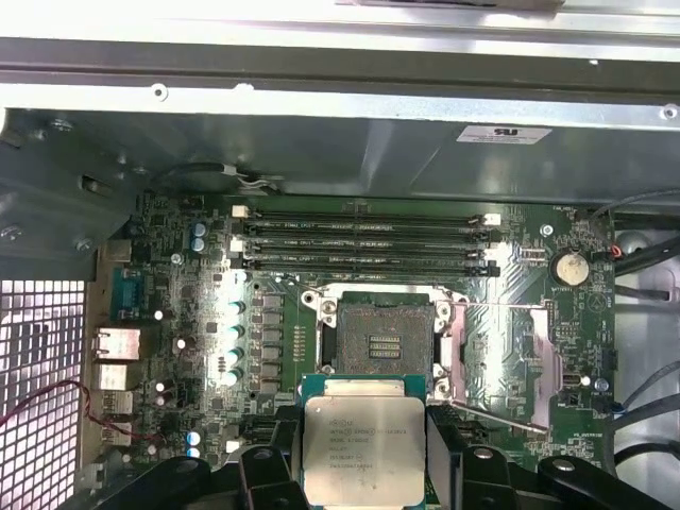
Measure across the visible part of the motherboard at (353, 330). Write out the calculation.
Physical size ~ 30.3 cm
Edges: (100, 330), (612, 332)
Apparent size = sqrt((612 - 100)**2 + (332 - 330)**2) = 512 px
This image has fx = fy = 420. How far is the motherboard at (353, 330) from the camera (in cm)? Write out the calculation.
Depth = focal length * physical size / apparent size = 420 * 30.3 / 512 = 24.9 cm
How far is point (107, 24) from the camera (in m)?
0.28
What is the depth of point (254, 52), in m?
0.11
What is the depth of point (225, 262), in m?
0.26
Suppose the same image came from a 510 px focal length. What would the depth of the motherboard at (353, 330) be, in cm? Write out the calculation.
Depth = focal length * physical size / apparent size = 510 * 30.3 / 512 = 30.2 cm
